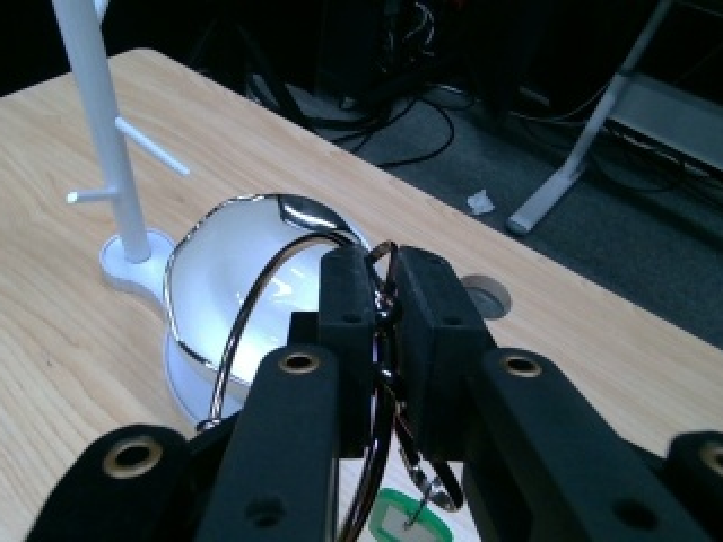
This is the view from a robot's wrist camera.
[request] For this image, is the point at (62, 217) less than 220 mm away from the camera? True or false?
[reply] False
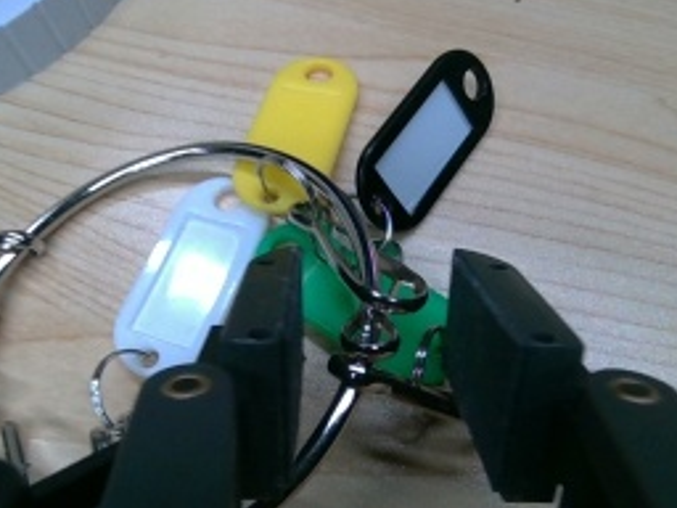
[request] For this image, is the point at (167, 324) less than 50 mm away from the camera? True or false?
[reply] False
